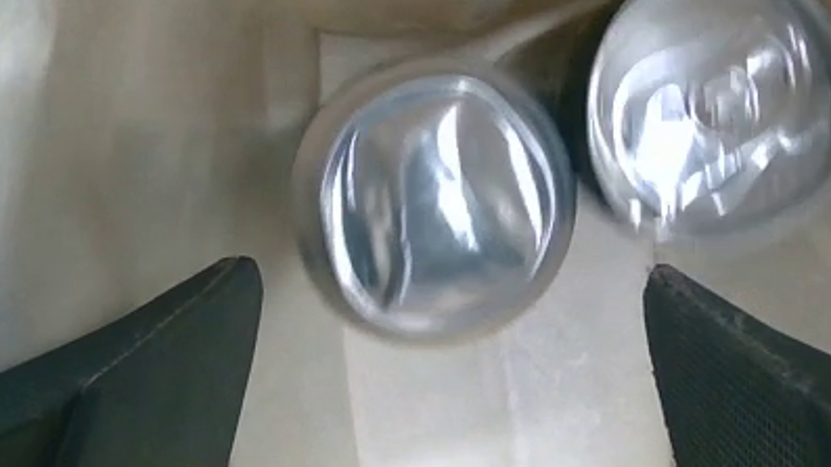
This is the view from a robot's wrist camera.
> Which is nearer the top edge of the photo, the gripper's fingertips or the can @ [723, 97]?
the can @ [723, 97]
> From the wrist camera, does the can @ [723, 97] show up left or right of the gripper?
right
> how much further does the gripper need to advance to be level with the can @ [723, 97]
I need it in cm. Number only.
2.9
